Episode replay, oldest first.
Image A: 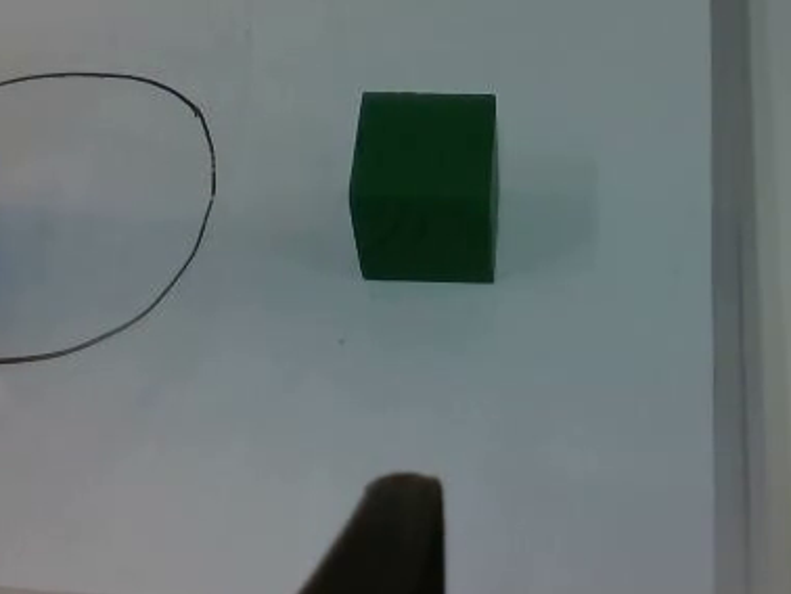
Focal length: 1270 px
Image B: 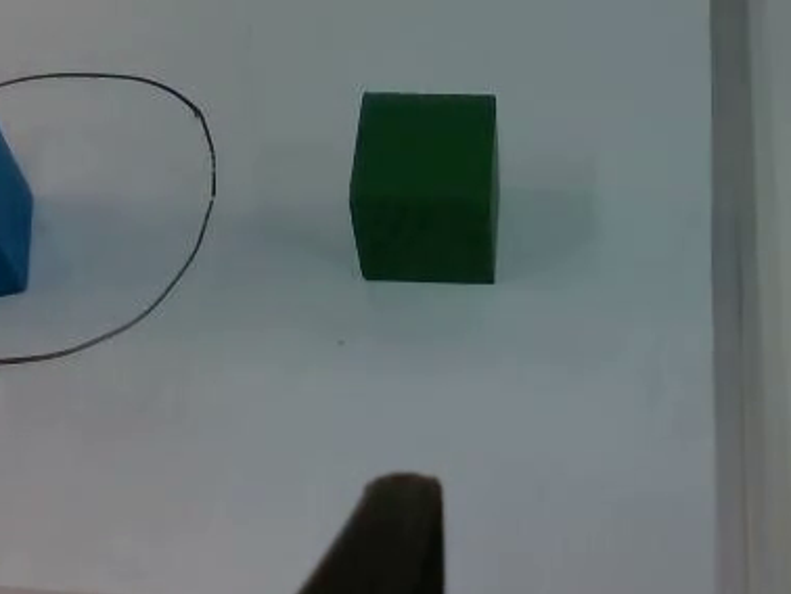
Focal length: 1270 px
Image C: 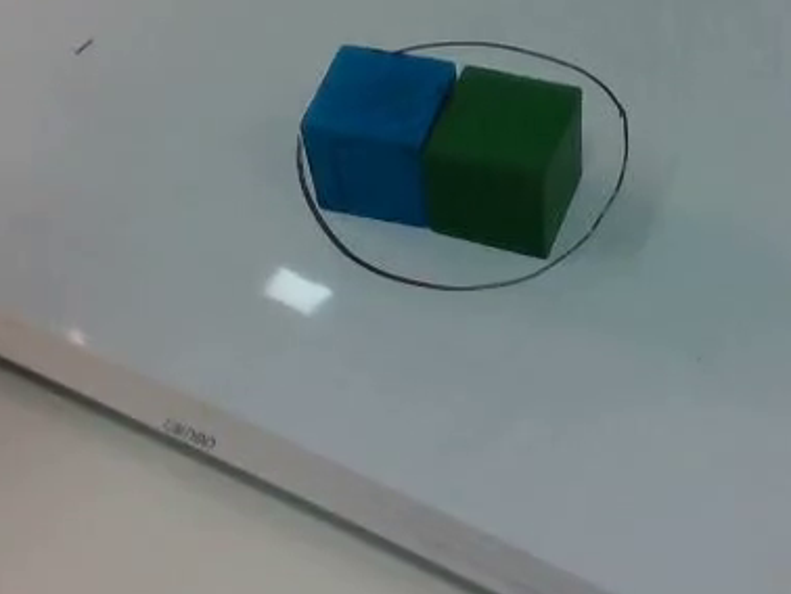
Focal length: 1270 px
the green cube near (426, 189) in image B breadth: 0.050m.
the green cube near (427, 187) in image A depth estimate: 0.429m.
